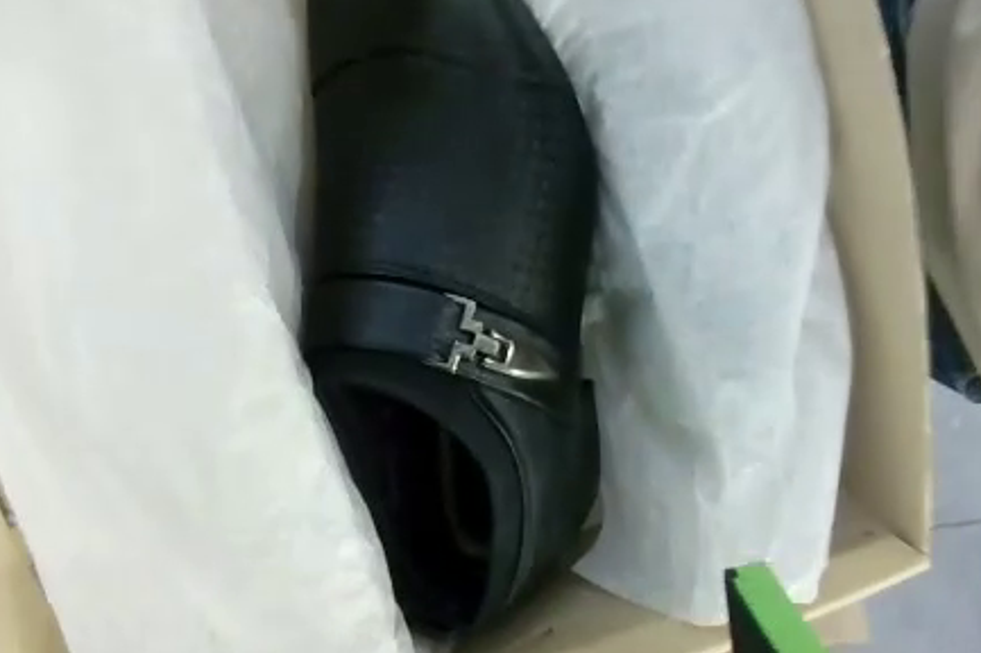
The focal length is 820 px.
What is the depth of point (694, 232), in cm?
24.5
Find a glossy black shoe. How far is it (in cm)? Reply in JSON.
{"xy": [454, 150], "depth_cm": 24.6}
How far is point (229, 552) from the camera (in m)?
0.28
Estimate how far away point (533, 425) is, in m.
0.26
